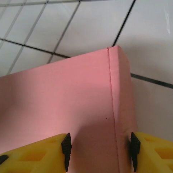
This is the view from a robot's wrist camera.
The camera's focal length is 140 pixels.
Q: After a 2 inches push forward along its pointing axis, is the end effector still shy of the box at pixel <54, 97>? Write 1 for yes and 0 for no.
A: 0
Q: Tell me whether the box at pixel <54, 97> sits left of the fingers. Write 1 for yes and 0 for no.
A: 1
